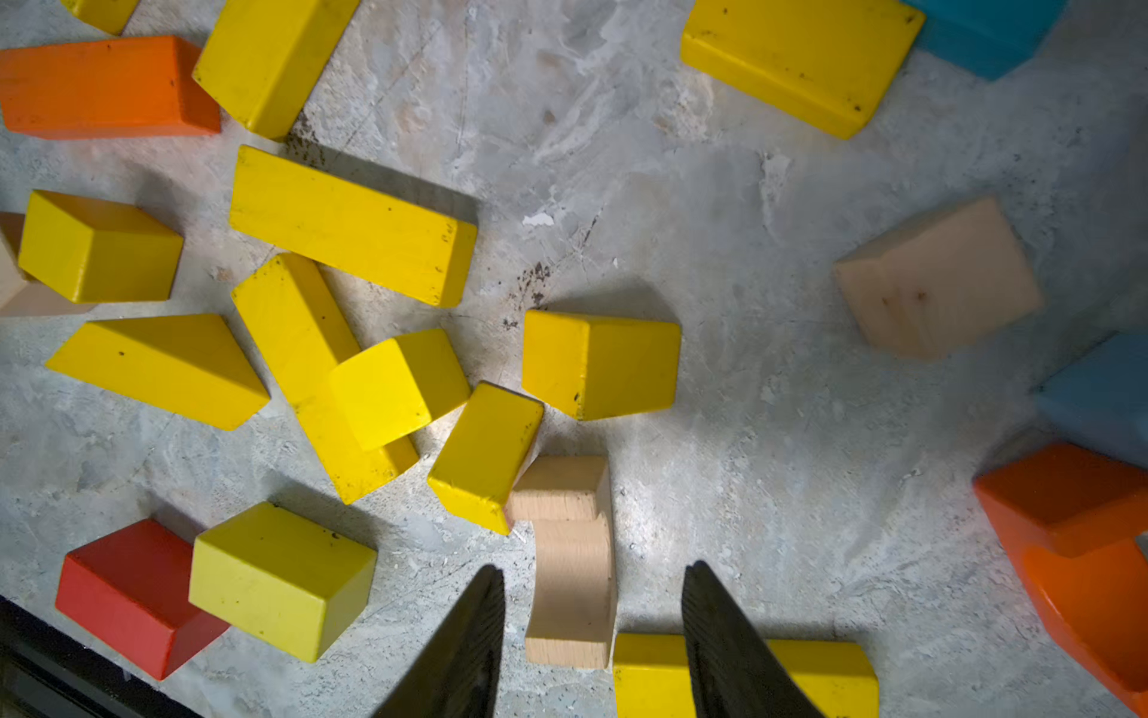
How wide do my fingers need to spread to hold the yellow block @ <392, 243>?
2.9 cm
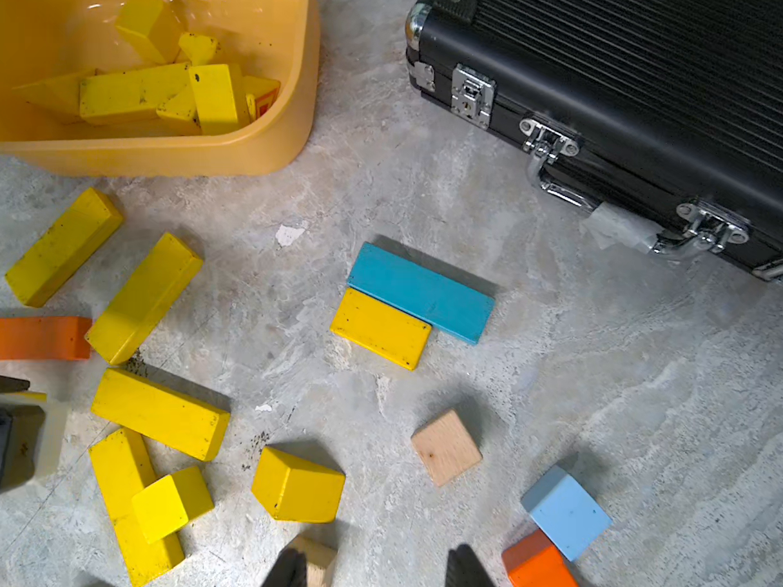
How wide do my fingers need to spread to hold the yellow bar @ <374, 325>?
2.9 cm
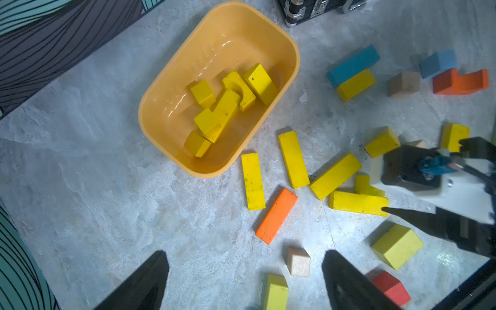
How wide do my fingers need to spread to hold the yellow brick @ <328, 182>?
3.1 cm
